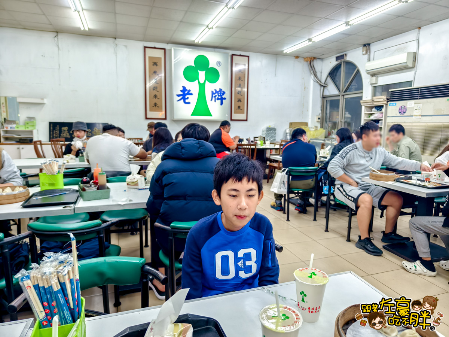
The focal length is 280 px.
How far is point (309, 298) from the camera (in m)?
0.81
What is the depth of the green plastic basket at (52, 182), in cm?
232.0
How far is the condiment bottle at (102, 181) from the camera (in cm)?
225.4
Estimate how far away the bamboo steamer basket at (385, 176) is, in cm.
285.4
